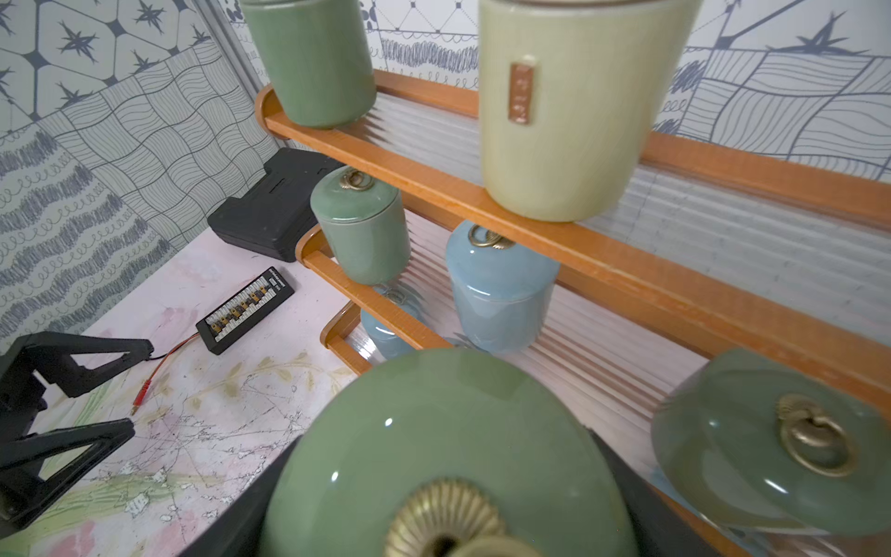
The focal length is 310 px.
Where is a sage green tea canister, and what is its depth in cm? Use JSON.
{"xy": [448, 435], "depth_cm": 6.2}
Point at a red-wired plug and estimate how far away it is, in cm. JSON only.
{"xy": [145, 386], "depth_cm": 45.8}
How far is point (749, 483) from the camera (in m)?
0.139
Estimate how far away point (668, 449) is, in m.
0.189
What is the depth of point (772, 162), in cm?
15.5
